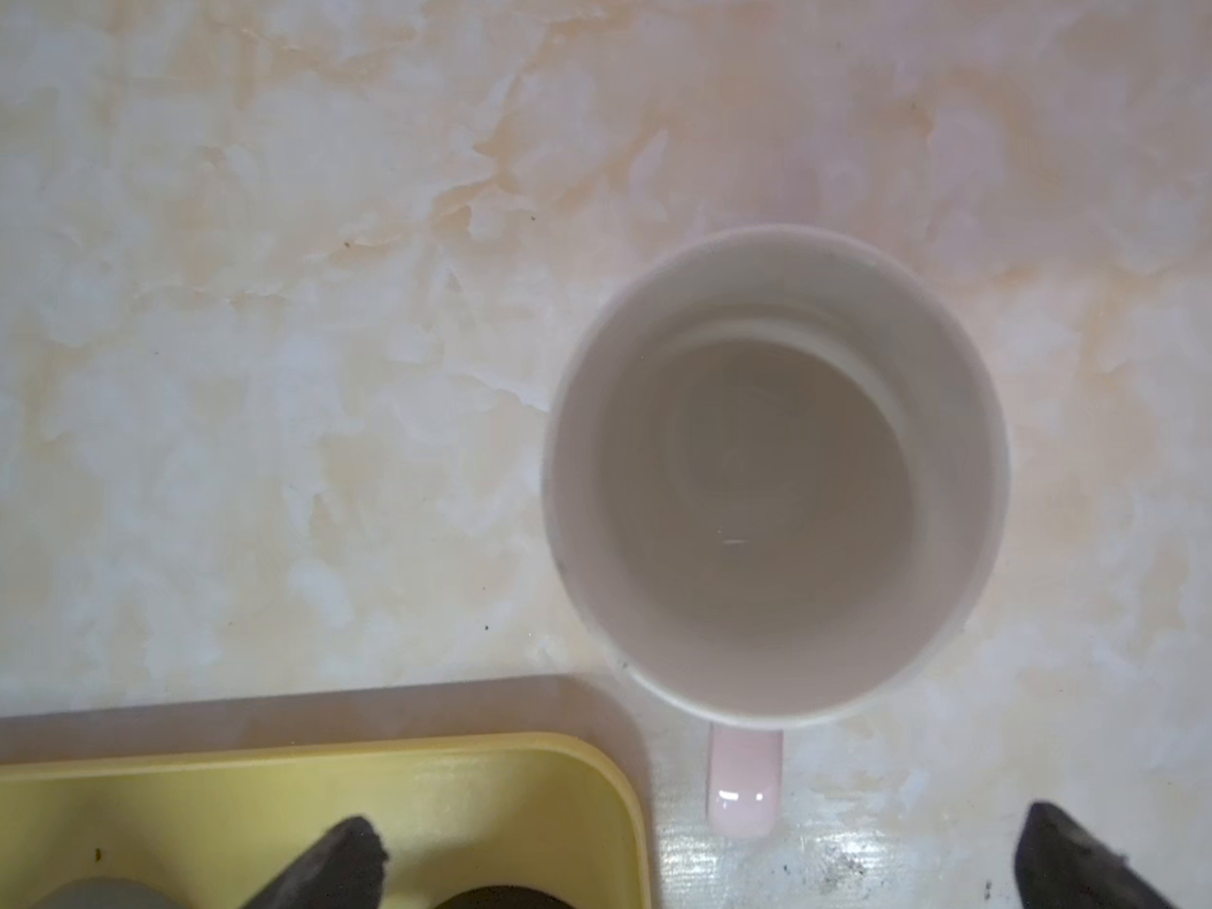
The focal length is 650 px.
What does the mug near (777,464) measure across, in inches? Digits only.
3.1
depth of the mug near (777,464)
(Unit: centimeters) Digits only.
21.1
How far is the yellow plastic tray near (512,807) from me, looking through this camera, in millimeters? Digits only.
219
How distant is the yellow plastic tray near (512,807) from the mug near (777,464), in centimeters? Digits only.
13.9
